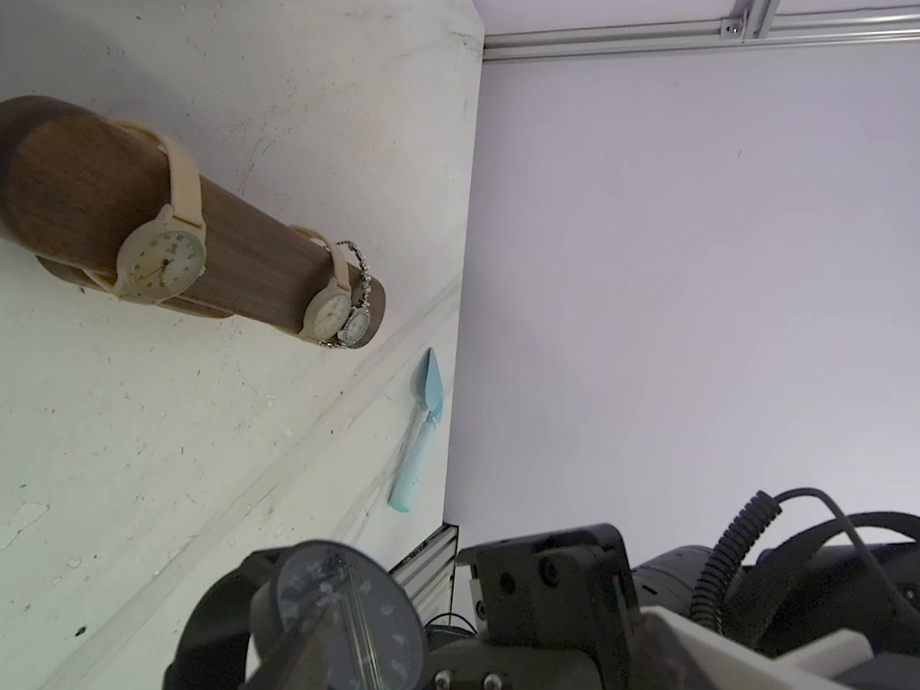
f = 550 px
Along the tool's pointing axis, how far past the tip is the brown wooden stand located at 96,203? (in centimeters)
The brown wooden stand located at 96,203: 12.9cm.
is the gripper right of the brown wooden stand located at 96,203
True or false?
true
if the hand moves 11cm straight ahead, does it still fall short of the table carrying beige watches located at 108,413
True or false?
true
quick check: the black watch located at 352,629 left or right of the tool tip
I'd say left.
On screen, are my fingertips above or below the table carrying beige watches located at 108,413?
In the photo, the fingertips are below the table carrying beige watches located at 108,413.
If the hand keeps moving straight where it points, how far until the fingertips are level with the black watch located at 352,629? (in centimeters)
1.5cm forward.
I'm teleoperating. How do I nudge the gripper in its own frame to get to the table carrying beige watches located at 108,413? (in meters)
It's 0.201m left, 0.080m down and 0.181m forward in the gripper's frame.
